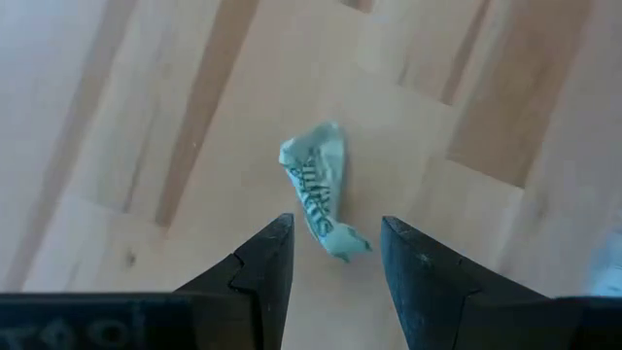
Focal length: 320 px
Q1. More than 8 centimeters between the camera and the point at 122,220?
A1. yes

